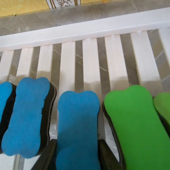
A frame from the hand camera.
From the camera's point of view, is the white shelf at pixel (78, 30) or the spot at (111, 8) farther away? spot at (111, 8)
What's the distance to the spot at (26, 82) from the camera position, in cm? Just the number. 10.9
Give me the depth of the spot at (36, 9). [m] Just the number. 0.401
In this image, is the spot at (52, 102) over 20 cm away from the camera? nope
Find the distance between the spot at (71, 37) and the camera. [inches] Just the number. 5.6
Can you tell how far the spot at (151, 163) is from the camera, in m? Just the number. 0.076
